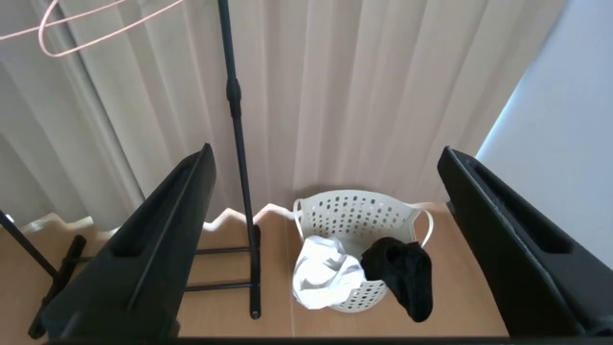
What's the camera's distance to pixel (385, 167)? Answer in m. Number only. 1.394
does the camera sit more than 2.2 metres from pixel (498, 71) no
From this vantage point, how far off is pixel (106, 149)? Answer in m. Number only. 1.119
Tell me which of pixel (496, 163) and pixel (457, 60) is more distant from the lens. pixel (496, 163)
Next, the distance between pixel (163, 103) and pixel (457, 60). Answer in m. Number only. 0.989
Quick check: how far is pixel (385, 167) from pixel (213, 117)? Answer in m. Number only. 0.758
